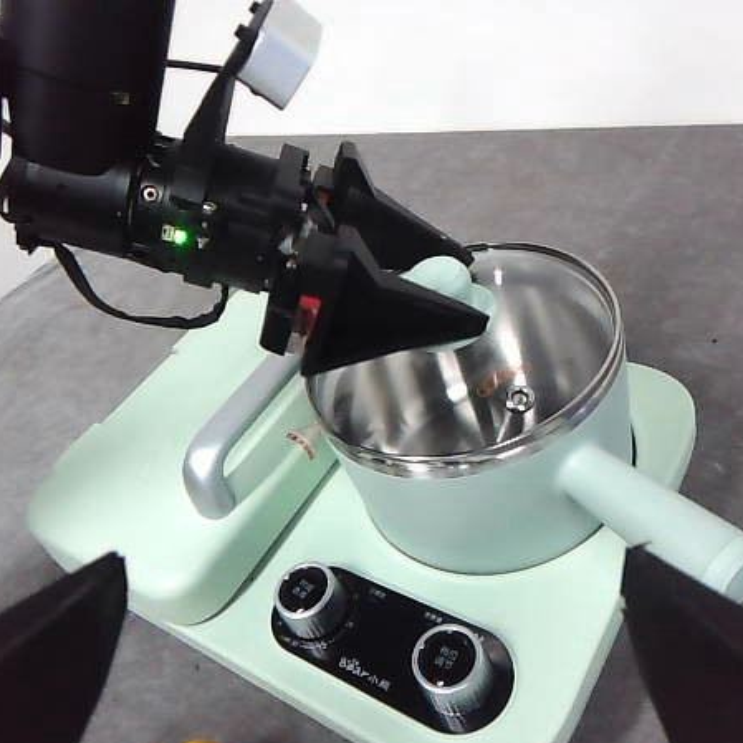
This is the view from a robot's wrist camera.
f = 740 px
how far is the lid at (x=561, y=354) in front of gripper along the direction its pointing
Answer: The lid at (x=561, y=354) is 248 mm ahead.
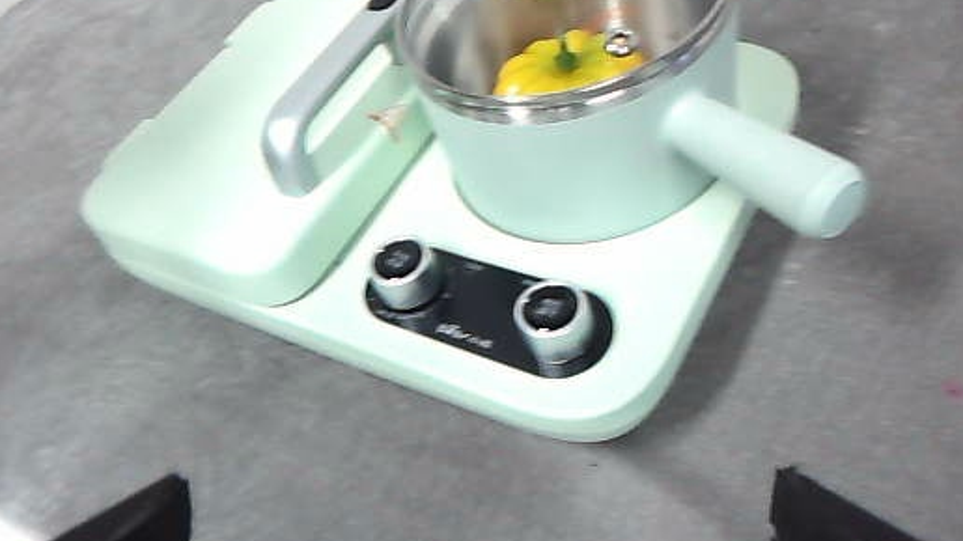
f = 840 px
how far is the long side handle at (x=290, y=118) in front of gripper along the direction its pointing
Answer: The long side handle at (x=290, y=118) is 322 mm ahead.
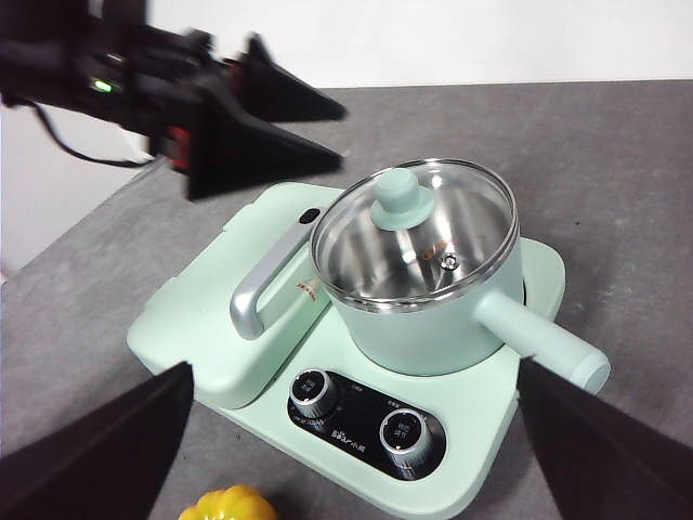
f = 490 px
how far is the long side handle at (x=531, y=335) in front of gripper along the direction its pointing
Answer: The long side handle at (x=531, y=335) is 158 mm ahead.
